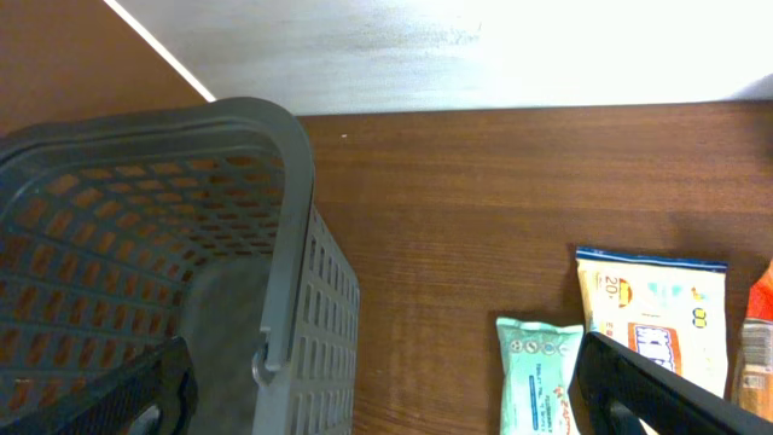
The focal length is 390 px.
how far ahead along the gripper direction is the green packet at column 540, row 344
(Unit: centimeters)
22.9 centimeters
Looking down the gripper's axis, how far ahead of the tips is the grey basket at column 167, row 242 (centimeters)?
32.3 centimeters
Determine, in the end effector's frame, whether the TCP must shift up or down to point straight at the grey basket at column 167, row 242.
down
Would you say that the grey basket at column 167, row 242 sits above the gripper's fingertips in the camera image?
yes
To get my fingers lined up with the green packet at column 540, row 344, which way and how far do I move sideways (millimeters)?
155 millimeters right
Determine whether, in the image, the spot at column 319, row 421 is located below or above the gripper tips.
below
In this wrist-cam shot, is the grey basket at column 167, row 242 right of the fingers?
no
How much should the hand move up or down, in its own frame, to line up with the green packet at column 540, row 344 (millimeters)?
217 millimeters down
